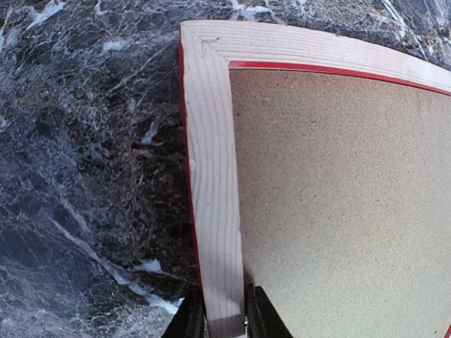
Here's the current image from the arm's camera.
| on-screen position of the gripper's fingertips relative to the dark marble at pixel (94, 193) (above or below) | Below |
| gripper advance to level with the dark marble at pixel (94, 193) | 0.013 metres |
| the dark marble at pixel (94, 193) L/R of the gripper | Left |
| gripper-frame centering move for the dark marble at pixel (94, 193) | 0.052 metres left and 0.043 metres up |
